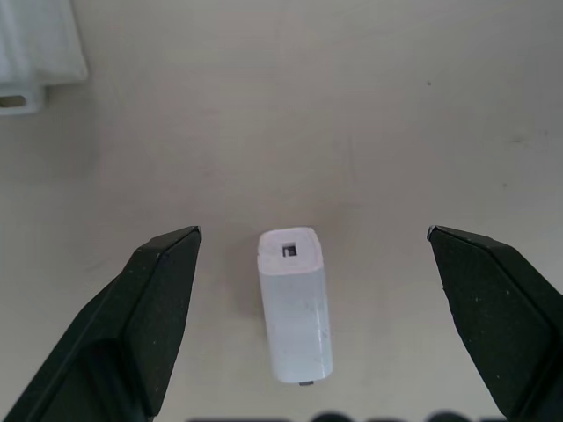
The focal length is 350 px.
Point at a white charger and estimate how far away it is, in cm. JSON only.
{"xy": [294, 302], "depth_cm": 12.0}
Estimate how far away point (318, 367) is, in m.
0.13
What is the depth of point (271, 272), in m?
0.12
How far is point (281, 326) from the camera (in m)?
0.12
